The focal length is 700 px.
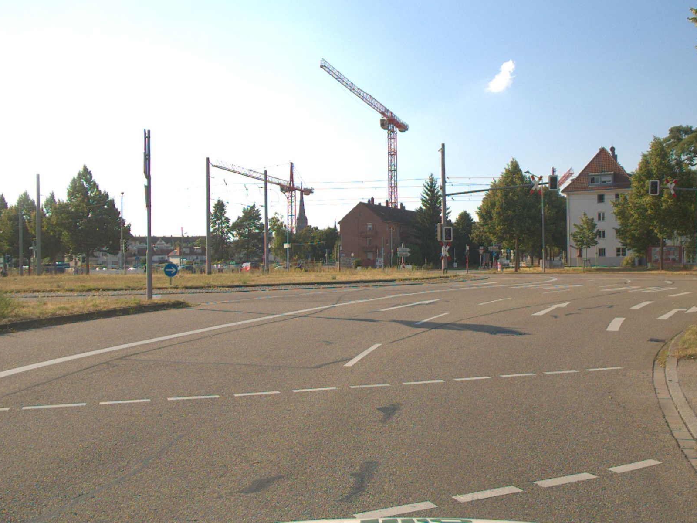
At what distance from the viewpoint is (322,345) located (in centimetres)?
1243

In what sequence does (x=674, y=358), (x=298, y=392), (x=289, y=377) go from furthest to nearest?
(x=674, y=358), (x=289, y=377), (x=298, y=392)

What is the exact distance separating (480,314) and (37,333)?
415 inches

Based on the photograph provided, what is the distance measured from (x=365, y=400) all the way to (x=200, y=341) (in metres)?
6.22

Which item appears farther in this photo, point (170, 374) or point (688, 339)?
point (688, 339)

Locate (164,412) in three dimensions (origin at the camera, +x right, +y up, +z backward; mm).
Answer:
(-1824, -1427, -7098)

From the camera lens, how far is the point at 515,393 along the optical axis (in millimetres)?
7992

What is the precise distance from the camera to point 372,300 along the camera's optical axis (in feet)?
79.0

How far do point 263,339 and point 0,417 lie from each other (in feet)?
22.1

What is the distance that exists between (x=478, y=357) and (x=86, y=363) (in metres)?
5.84

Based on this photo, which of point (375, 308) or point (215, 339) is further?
point (375, 308)

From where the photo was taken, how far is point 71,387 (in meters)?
8.57

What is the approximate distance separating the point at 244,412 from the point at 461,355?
4.68 meters

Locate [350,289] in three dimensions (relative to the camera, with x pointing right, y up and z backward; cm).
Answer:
(11, -114, -3063)

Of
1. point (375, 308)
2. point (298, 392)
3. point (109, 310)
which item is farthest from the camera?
point (375, 308)

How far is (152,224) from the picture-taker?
2165 cm

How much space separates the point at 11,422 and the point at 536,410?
16.8 ft

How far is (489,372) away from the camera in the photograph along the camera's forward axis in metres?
9.43

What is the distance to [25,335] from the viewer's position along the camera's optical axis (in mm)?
14211

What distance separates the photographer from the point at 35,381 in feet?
29.7

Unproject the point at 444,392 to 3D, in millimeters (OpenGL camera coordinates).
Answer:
(1116, -1443, -8092)

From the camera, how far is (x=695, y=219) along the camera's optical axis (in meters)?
59.1
